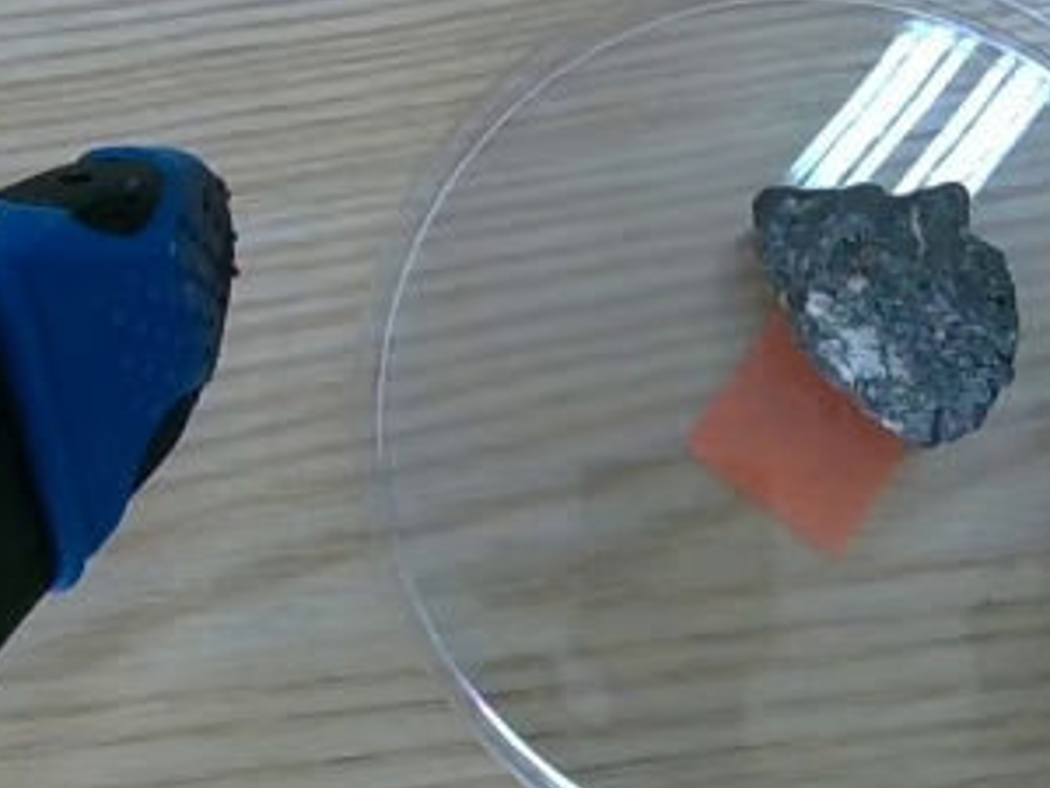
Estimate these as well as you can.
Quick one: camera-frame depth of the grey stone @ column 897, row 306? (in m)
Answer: 0.133 m from the camera.
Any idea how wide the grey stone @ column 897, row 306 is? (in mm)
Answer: Close to 22 mm.
